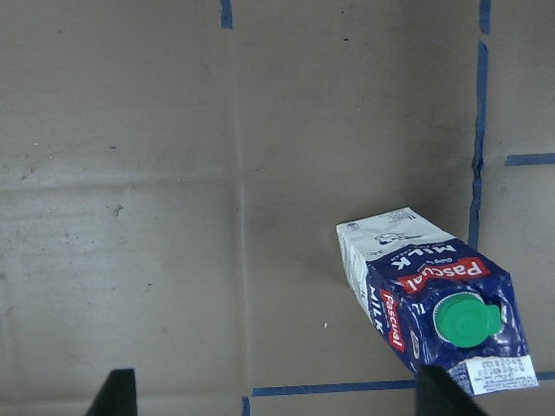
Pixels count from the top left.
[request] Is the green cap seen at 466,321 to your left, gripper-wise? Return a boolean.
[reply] False
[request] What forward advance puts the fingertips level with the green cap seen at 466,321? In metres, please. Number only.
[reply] 0.115
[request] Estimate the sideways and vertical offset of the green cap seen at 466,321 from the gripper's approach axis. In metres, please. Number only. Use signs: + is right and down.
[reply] (0.124, 0.021)
